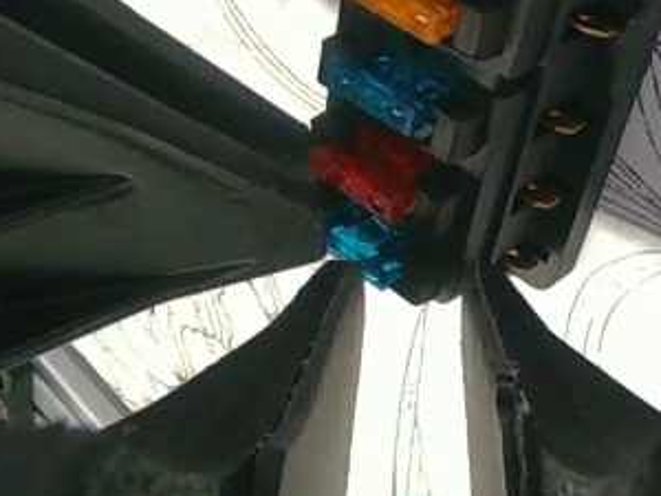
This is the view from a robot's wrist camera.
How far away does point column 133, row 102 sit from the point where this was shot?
Around 127 mm.
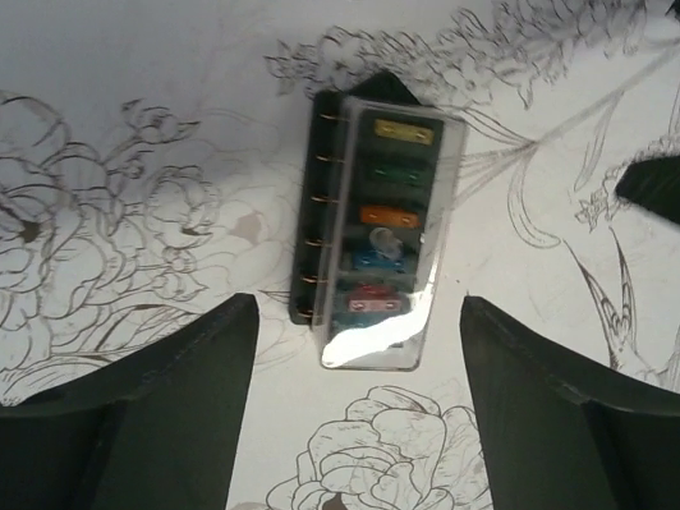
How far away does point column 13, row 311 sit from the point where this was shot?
Around 193 mm.
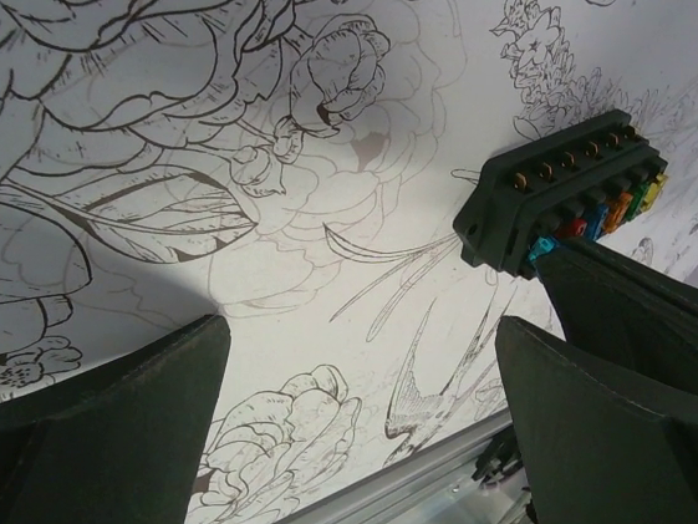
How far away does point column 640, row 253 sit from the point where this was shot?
Around 413 mm.
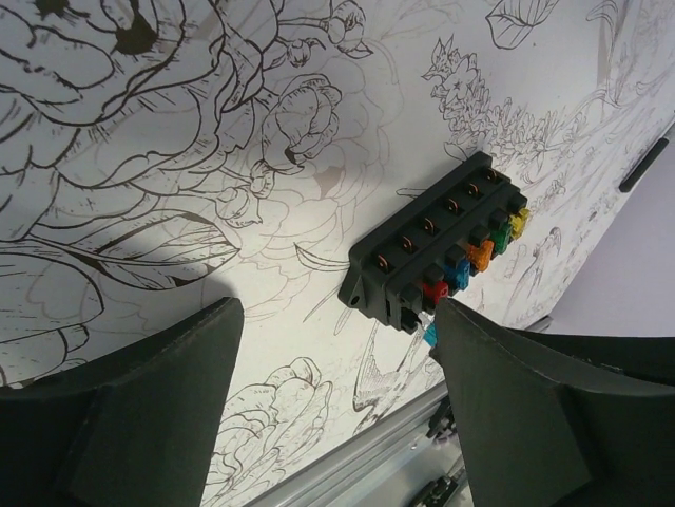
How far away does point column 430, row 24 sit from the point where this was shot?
Around 143 mm.
